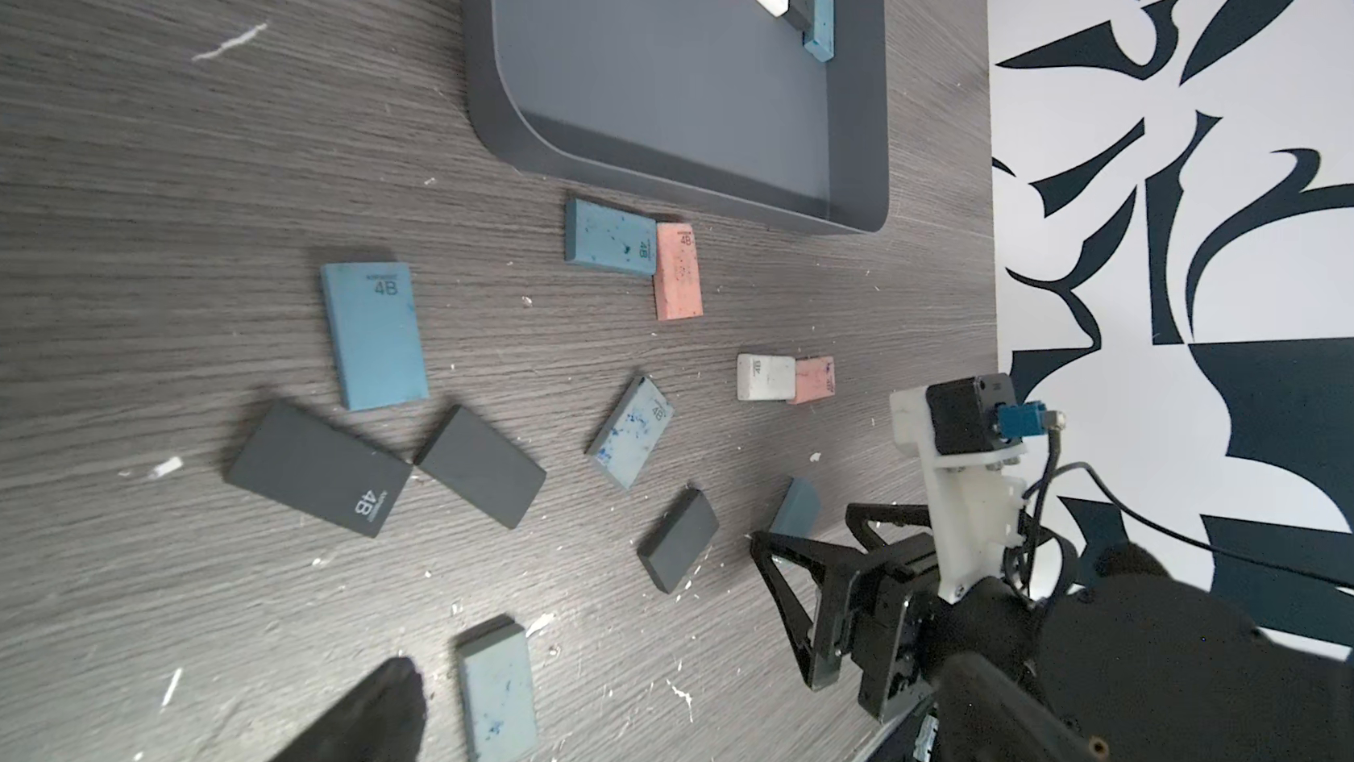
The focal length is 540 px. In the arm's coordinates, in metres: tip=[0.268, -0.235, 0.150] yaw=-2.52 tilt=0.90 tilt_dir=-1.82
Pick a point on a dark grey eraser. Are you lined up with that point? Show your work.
Dark grey eraser: pixel (317, 468)
Going straight down, the gripper lands at: (411, 555)
Offset right in the image ≈ -0.031 m
Offset up in the image ≈ 0.031 m
Image right, in the arm's axes = (cos(yaw), sin(yaw)) = (cos(-2.52), sin(-2.52)) = (-0.813, -0.582)
Image up, in the arm's axes = (-sin(yaw), cos(yaw)) = (0.582, -0.813)
Move = offset right × image right + offset up × image up = -0.031 × (-0.813, -0.582) + 0.031 × (0.582, -0.813) = (0.043, -0.007) m
Goal = tip + move = (0.268, -0.235) + (0.043, -0.007) = (0.311, -0.242) m
Length of the move = √(0.043² + (-0.007)²) = 0.044 m
Lined up (within 0.02 m)? 0.044 ≥ 0.02, so no
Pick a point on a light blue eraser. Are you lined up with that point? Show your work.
Light blue eraser: pixel (374, 335)
Going straight down, the gripper lands at: (411, 555)
Offset right in the image ≈ -0.017 m
Offset up in the image ≈ 0.071 m
Image right, in the arm's axes = (cos(yaw), sin(yaw)) = (cos(-2.52), sin(-2.52)) = (-0.813, -0.582)
Image up, in the arm's axes = (-sin(yaw), cos(yaw)) = (0.582, -0.813)
Move = offset right × image right + offset up × image up = -0.017 × (-0.813, -0.582) + 0.071 × (0.582, -0.813) = (0.055, -0.048) m
Goal = tip + move = (0.268, -0.235) + (0.055, -0.048) = (0.323, -0.283) m
Length of the move = √(0.055² + (-0.048)²) = 0.073 m
Lined up (within 0.02 m)? 0.073 ≥ 0.02, so no
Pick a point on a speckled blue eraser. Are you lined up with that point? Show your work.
Speckled blue eraser: pixel (609, 237)
Going straight down, the gripper lands at: (411, 555)
Offset right in the image ≈ 0.076 m
Offset up in the image ≈ 0.120 m
Image right, in the arm's axes = (cos(yaw), sin(yaw)) = (cos(-2.52), sin(-2.52)) = (-0.813, -0.582)
Image up, in the arm's axes = (-sin(yaw), cos(yaw)) = (0.582, -0.813)
Move = offset right × image right + offset up × image up = 0.076 × (-0.813, -0.582) + 0.120 × (0.582, -0.813) = (0.008, -0.142) m
Goal = tip + move = (0.268, -0.235) + (0.008, -0.142) = (0.276, -0.377) m
Length of the move = √(0.008² + (-0.142)²) = 0.142 m
Lined up (within 0.02 m)? 0.142 ≥ 0.02, so no
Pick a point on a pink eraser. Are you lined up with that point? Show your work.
Pink eraser: pixel (676, 270)
Going straight down, the gripper lands at: (411, 555)
Offset right in the image ≈ 0.118 m
Offset up in the image ≈ 0.113 m
Image right, in the arm's axes = (cos(yaw), sin(yaw)) = (cos(-2.52), sin(-2.52)) = (-0.813, -0.582)
Image up, in the arm's axes = (-sin(yaw), cos(yaw)) = (0.582, -0.813)
Move = offset right × image right + offset up × image up = 0.118 × (-0.813, -0.582) + 0.113 × (0.582, -0.813) = (-0.030, -0.161) m
Goal = tip + move = (0.268, -0.235) + (-0.030, -0.161) = (0.238, -0.396) m
Length of the move = √((-0.030)² + (-0.161)²) = 0.164 m
Lined up (within 0.02 m)? 0.164 ≥ 0.02, so no
